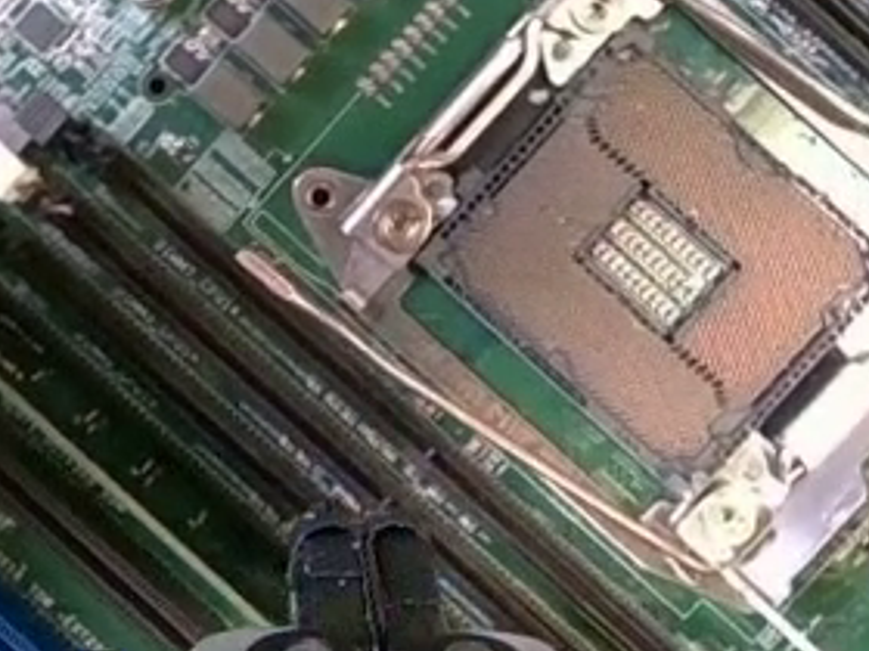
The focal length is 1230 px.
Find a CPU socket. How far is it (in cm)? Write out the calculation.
Location: (656, 261)
Edges: (516, 143), (798, 380)
Size in the image = sqrt((798 - 516)^2 + (380 - 143)^2) = 368 px
True size: about 5.8 cm
Distance = focal length * true size / size in the image = 1230 * 5.8 / 368 = 19.4 cm
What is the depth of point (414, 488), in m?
0.198
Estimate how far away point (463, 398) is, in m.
0.197
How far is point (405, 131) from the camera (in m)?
0.199
